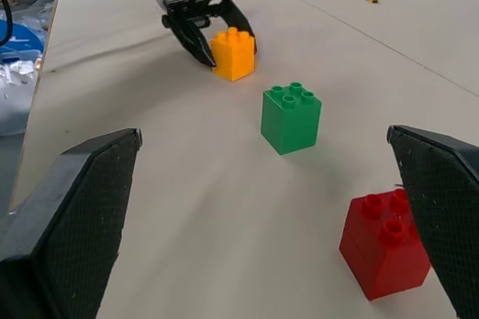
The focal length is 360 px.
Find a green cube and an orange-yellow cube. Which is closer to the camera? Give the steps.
Green cube: pixel (290, 115), depth ~ 25.5 cm
Orange-yellow cube: pixel (233, 47), depth ~ 34.4 cm
Comparison: 25.5 < 34.4
Closer: green cube
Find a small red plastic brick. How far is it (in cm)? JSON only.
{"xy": [382, 250], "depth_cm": 15.7}
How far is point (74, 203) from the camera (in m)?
0.06
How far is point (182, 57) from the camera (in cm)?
40.2
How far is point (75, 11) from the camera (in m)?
0.52
